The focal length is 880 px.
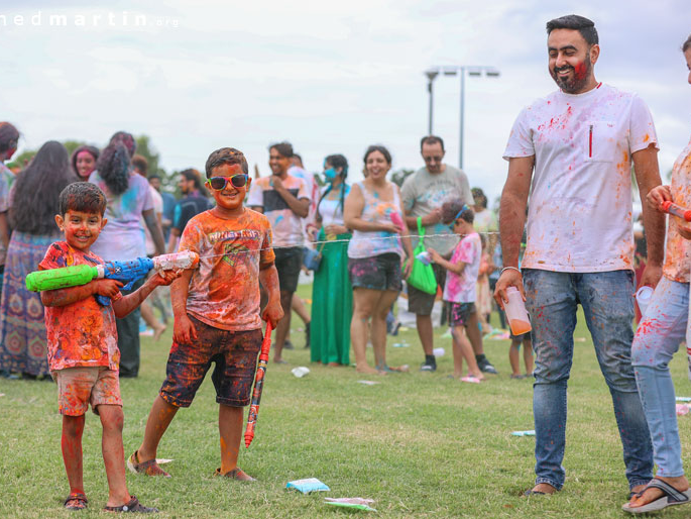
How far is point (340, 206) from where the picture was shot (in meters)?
9.65

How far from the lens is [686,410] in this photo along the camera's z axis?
20.8 ft

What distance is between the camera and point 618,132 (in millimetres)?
4022

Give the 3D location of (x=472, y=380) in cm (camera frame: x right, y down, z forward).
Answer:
(120, 113, 827)

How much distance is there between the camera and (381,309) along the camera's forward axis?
9.10m

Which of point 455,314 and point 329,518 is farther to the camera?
point 455,314

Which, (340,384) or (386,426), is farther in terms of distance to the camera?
(340,384)

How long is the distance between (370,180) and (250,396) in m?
4.64

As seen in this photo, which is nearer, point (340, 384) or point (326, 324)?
point (340, 384)

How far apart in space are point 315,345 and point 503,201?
18.4 feet

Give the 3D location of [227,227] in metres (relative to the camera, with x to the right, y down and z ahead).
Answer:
(-0.60, -0.16, 4.50)

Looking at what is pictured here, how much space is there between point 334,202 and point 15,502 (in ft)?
20.3

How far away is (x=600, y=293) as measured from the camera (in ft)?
13.2

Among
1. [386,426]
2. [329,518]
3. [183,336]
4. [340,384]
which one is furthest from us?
[340,384]

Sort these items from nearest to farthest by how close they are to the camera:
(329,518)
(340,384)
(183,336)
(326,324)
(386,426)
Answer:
(329,518) → (183,336) → (386,426) → (340,384) → (326,324)

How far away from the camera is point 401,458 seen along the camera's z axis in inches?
193

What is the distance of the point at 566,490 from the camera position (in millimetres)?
4199

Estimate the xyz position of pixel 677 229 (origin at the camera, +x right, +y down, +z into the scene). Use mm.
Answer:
(1401, -126, 3707)

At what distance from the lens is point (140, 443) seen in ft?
17.1

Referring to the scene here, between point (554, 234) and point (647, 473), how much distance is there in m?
1.19

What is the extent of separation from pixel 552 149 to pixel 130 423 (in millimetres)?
3349

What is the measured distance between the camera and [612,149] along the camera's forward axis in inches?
159

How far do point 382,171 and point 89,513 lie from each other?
5701mm
